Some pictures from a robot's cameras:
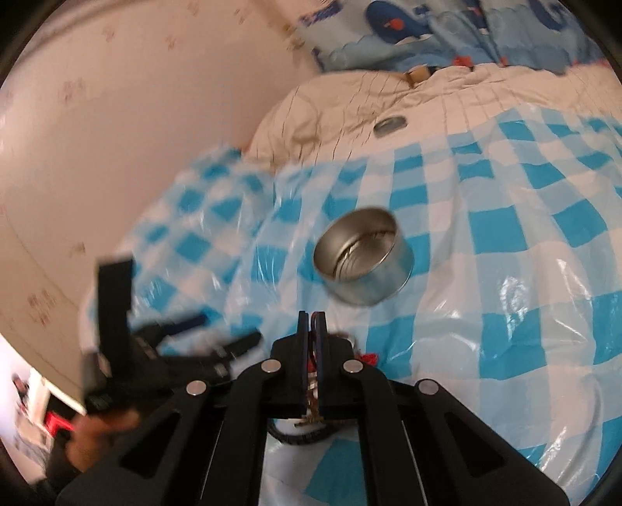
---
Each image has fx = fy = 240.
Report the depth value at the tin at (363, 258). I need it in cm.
27.6 cm
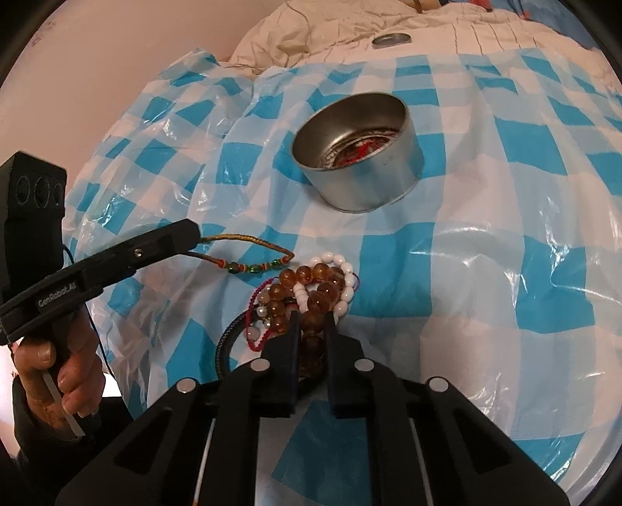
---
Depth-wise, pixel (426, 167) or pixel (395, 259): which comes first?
pixel (395, 259)
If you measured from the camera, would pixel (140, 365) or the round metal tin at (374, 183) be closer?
the round metal tin at (374, 183)
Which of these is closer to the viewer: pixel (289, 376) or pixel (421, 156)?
pixel (289, 376)
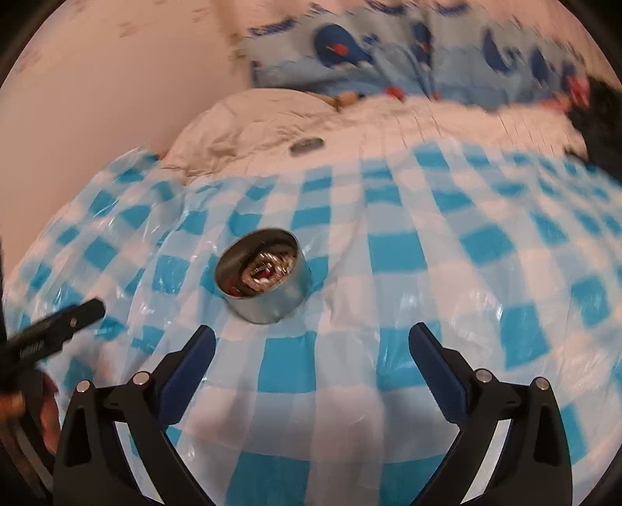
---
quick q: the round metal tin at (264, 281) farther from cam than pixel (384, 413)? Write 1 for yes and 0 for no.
1
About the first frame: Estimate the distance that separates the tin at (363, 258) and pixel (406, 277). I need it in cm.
6.4 cm
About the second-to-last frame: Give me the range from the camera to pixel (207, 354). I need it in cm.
13.9 cm
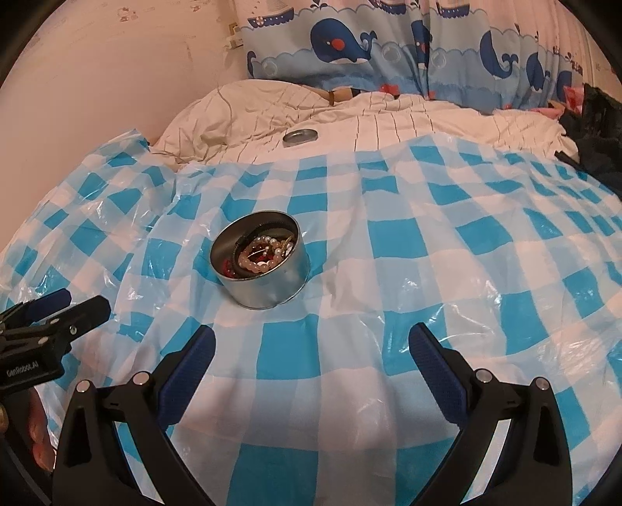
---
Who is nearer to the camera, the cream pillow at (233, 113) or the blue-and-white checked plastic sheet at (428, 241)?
the blue-and-white checked plastic sheet
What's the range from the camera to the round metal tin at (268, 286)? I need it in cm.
21.3 cm
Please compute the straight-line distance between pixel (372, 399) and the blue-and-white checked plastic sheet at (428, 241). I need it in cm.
16.2 cm
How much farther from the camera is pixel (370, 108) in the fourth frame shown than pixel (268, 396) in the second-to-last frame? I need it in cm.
50.6 cm
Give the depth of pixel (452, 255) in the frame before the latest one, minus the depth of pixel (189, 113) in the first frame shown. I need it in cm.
-51.7 cm
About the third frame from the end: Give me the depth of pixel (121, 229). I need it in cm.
26.4 cm
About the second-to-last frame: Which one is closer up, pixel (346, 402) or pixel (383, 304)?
pixel (346, 402)
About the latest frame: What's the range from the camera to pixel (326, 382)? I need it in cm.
15.1 cm
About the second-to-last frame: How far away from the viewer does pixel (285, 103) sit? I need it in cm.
84.3 cm
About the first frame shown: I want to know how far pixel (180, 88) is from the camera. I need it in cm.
67.8 cm
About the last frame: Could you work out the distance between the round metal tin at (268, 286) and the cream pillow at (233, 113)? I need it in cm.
78.2 cm
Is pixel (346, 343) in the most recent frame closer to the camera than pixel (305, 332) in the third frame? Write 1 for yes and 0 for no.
1
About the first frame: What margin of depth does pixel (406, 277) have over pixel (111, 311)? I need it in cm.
11.5 cm
